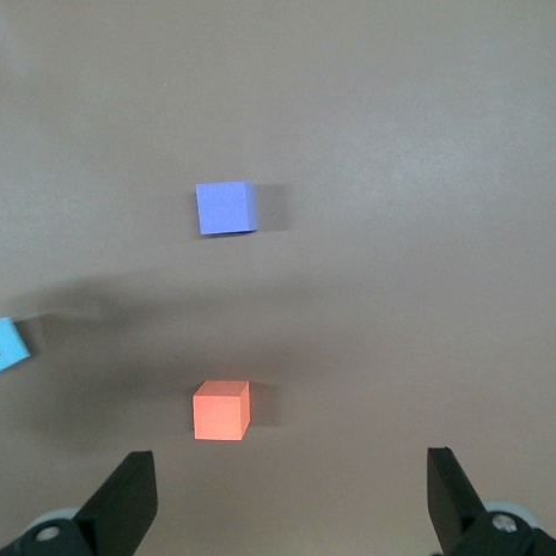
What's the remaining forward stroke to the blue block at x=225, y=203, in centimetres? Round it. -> 40
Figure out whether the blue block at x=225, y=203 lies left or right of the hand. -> left
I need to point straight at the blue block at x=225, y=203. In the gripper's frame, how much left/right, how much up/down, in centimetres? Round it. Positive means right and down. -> (-10, -12)
